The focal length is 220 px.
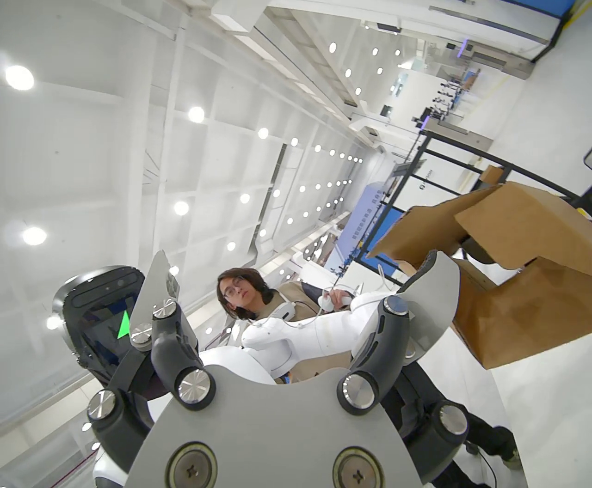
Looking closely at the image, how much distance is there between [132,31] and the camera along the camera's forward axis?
292.3 centimetres

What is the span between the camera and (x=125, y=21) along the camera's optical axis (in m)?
2.802

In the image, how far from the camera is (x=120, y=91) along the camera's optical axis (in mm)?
3190

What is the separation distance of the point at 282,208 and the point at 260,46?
13.712ft

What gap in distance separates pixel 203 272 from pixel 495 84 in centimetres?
738.0

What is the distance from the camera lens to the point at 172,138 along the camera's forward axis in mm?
4054

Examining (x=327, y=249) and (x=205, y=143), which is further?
(x=327, y=249)

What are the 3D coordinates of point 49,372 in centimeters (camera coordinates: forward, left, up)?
(400.3, 437.5, -251.7)

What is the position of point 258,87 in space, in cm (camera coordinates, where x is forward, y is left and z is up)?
(476.7, 47.4, 337.0)

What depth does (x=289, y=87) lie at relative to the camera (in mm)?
5200

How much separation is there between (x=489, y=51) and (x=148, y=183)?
5891mm

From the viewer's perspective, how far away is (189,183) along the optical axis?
15.405 feet

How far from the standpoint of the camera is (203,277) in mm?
6205

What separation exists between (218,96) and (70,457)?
7.991 m

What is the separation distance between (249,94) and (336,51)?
2.282 m

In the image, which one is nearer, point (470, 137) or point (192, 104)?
point (470, 137)

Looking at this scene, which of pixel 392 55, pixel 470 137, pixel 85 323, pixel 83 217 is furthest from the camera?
pixel 392 55

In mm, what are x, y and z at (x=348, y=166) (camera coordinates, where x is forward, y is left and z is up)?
(7844, -2418, 2653)

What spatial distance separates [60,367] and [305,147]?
25.206 ft

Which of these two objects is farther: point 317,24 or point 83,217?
point 317,24

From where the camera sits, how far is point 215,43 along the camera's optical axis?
377.0 centimetres

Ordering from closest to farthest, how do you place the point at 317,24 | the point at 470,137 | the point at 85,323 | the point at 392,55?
the point at 85,323 → the point at 470,137 → the point at 317,24 → the point at 392,55

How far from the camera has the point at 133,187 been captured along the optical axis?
389.6cm
